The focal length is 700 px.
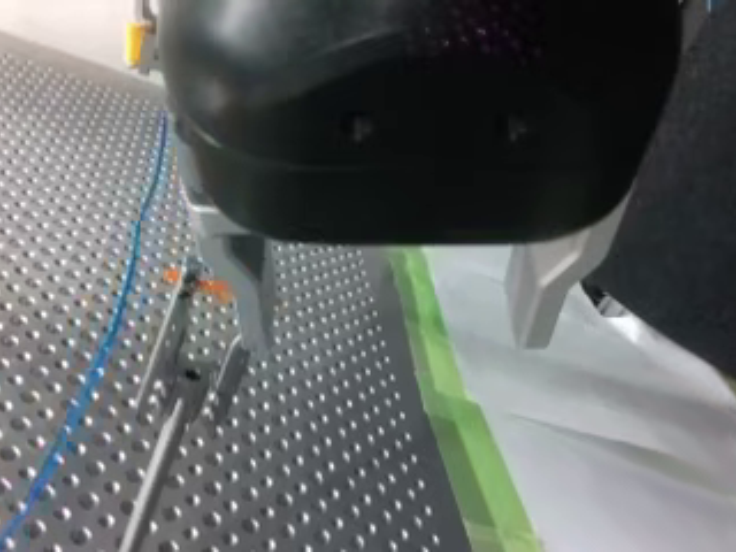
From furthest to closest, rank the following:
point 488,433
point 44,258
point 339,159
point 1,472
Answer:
point 488,433, point 44,258, point 1,472, point 339,159

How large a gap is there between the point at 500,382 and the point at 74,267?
1.112 feet

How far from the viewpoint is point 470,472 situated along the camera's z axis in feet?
1.507

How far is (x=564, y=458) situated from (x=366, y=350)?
166 millimetres

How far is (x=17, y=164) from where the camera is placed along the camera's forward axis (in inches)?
21.61

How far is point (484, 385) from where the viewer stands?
560mm

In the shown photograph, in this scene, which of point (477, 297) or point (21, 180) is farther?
point (477, 297)

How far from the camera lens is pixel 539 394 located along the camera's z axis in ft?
1.941

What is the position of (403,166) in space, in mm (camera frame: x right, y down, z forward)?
(4, -13, 85)

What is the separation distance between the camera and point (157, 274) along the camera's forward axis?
500 mm

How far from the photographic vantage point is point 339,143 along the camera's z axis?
0.082m

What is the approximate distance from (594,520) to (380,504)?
164 millimetres

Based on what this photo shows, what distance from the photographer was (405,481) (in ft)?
1.401

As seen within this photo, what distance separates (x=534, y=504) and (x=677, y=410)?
296 millimetres

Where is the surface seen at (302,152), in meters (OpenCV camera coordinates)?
(-0.008, -0.014, 0.082)

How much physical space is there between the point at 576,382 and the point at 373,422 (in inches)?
10.25

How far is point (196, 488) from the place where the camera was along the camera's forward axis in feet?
1.175

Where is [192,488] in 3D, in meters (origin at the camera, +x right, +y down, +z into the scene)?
(-0.091, 0.110, 0.357)

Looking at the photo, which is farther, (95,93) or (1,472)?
(95,93)

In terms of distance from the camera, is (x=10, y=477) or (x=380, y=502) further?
(x=380, y=502)

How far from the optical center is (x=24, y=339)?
395mm

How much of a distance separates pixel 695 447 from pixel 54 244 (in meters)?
0.557

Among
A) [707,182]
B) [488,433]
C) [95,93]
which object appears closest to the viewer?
[488,433]
